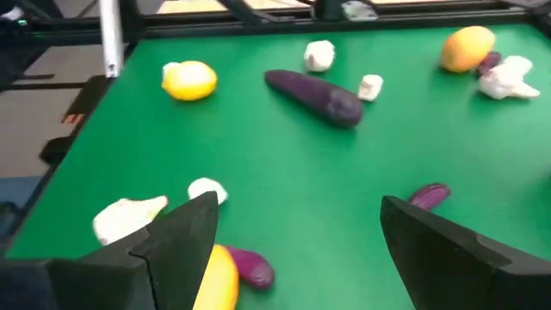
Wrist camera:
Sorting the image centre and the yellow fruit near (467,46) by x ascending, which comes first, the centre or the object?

The centre

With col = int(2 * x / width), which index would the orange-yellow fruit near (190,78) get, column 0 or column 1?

Column 0

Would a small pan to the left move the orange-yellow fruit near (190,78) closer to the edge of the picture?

No

